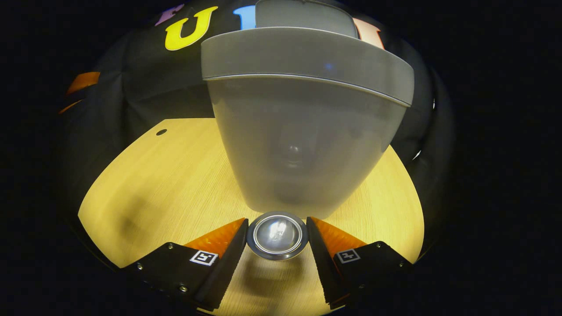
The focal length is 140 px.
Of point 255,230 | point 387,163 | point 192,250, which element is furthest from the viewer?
point 387,163

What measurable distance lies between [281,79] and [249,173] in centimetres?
10.9

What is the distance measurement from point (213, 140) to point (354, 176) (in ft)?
1.27

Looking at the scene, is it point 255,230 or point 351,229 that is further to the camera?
point 351,229

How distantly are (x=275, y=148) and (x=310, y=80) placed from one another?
0.07 meters

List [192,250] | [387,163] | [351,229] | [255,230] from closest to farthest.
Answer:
[192,250] → [255,230] → [351,229] → [387,163]

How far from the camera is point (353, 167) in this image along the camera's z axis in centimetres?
12.1

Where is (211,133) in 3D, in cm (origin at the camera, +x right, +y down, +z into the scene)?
(-21.6, -10.3, 41.8)

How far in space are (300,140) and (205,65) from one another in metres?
0.10

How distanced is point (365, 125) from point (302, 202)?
0.438 ft

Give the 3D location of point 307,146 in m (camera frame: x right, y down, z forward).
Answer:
(0.024, -0.013, 0.110)

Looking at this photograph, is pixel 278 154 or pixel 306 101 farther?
pixel 278 154

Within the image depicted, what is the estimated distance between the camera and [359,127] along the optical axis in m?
0.09

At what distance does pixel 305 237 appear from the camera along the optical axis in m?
0.12

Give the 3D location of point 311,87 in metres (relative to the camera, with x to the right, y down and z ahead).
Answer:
(0.020, -0.051, 0.074)

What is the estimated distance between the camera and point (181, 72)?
374mm

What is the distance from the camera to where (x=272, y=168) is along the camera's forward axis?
5.37 inches

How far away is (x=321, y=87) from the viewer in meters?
0.07

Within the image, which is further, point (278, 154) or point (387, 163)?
point (387, 163)

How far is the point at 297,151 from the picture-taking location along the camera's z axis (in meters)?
0.12

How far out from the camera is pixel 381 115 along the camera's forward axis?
0.08 meters

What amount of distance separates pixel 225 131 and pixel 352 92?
106mm

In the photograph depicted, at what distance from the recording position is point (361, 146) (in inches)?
4.00
